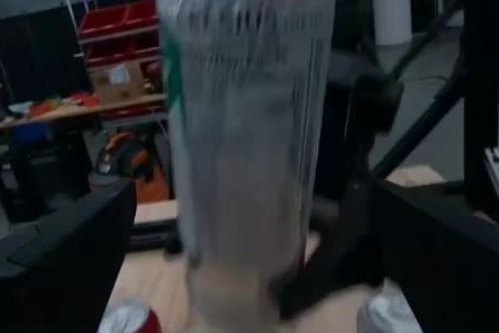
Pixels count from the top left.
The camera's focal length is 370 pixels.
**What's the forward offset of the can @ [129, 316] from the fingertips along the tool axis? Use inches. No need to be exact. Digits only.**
7

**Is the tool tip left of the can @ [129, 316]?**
No

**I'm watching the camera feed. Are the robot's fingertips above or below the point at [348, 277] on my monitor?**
Above

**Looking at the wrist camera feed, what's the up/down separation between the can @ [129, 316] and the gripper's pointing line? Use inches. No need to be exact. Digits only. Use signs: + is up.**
-9

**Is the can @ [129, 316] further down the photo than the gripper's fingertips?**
Yes

